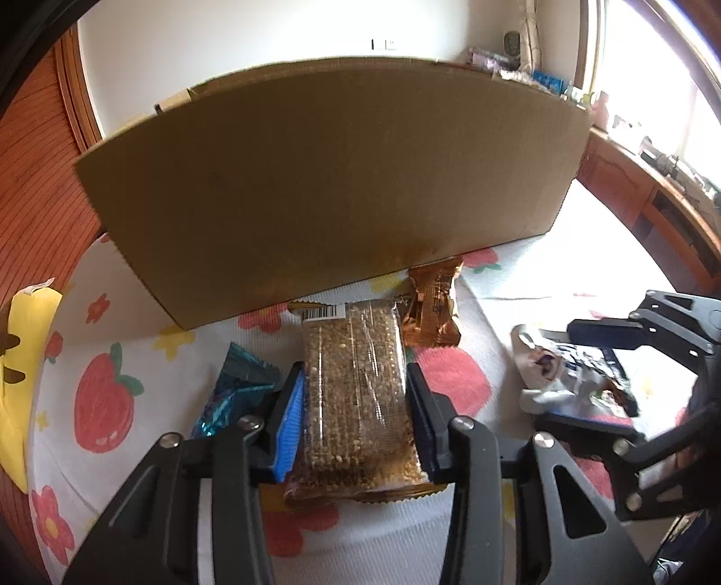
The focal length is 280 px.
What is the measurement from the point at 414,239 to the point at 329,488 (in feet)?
0.439

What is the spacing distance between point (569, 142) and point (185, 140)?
0.220 m

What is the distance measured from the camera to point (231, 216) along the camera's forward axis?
4.15 inches

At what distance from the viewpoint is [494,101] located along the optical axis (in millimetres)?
95

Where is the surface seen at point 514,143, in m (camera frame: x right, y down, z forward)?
(0.086, -0.086, 0.118)

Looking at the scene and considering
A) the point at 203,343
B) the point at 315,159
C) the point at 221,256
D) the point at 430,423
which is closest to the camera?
the point at 430,423

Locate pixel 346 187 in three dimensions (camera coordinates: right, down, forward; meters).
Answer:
(-0.005, -0.048, 0.114)

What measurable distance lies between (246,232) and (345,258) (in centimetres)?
5.7

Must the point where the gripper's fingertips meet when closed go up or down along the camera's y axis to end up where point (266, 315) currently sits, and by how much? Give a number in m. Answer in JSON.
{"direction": "up", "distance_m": 0.025}

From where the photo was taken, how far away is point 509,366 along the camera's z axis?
13.1 centimetres

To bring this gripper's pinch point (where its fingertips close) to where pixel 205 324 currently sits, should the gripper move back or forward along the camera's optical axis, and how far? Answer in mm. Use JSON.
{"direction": "forward", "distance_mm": 21}

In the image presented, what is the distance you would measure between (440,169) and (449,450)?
0.120 metres

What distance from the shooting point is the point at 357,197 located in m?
0.120

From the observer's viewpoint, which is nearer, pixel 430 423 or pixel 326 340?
pixel 430 423

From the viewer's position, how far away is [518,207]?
163mm

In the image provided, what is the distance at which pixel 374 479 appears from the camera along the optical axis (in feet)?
0.267

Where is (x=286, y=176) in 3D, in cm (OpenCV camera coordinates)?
(-2.9, -4.9, 10.1)

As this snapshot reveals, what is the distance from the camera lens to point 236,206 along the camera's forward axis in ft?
0.337

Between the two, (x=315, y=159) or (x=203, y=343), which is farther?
(x=203, y=343)

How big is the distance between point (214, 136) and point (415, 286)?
0.122 metres

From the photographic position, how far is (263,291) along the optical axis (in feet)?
0.486

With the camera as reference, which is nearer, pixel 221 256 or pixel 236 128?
pixel 236 128

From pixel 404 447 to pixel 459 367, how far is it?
0.060 meters

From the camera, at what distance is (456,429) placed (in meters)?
0.072

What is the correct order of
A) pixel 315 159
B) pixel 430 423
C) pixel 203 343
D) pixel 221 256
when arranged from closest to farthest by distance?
1. pixel 430 423
2. pixel 315 159
3. pixel 221 256
4. pixel 203 343

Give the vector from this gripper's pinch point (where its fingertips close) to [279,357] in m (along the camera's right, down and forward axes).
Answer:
(-0.041, -0.004, 0.009)

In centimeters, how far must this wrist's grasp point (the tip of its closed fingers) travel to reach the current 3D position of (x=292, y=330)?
4.5
